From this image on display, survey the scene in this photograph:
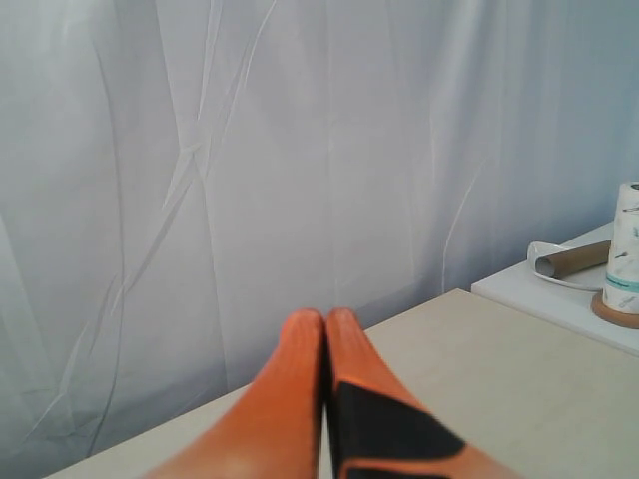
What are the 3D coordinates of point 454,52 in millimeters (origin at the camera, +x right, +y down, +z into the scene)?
(268, -324, 970)

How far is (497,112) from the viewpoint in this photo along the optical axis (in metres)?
1.082

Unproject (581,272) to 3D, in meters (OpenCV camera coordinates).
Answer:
(0.593, 0.125, 1.116)

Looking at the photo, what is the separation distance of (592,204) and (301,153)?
96.8 cm

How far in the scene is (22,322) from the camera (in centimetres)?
65.7

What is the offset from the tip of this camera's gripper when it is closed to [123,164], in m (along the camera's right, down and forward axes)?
(-0.272, -0.106, 0.568)

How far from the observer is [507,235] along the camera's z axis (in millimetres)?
1220

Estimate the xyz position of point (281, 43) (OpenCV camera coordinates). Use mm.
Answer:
(-58, -272, 771)

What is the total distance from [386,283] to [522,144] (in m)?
0.472

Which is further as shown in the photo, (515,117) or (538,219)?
(538,219)

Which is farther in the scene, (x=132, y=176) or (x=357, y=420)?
(x=132, y=176)

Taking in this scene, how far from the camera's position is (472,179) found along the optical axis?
3.606 feet

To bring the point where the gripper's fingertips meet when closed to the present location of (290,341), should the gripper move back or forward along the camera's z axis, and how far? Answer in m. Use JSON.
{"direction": "back", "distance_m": 0.024}

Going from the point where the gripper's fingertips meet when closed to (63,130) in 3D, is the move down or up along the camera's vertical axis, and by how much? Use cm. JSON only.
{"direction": "up", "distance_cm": 14.4}

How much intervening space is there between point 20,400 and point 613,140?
146.4 cm

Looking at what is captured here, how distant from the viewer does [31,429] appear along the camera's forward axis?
688 mm

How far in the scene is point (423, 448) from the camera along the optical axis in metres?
0.064

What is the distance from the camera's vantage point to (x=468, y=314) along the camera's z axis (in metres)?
1.017

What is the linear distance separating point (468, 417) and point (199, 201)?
1.709 feet

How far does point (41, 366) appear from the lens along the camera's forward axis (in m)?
0.681

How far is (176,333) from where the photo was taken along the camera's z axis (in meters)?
0.789

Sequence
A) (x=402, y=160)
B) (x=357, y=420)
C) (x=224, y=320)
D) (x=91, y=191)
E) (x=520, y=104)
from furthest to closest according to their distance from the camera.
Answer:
(x=520, y=104) → (x=402, y=160) → (x=224, y=320) → (x=91, y=191) → (x=357, y=420)

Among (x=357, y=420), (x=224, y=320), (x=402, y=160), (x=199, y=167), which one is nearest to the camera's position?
(x=357, y=420)

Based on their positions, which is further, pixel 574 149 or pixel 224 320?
pixel 574 149

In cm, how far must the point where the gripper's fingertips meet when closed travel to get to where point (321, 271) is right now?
81.6

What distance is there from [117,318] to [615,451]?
71.3 centimetres

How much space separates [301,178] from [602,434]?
23.15 inches
